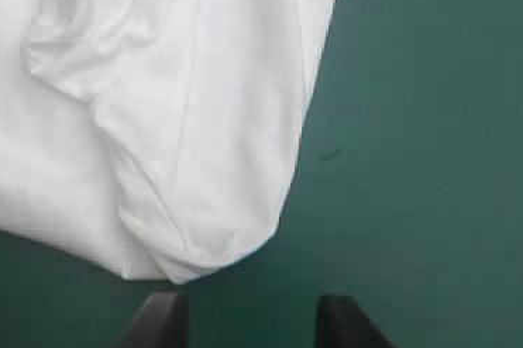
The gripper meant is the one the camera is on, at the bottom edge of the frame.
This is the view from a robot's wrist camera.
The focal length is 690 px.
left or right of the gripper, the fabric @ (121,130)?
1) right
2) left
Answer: 2) left
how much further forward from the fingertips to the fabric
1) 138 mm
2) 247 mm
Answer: 1) 138 mm
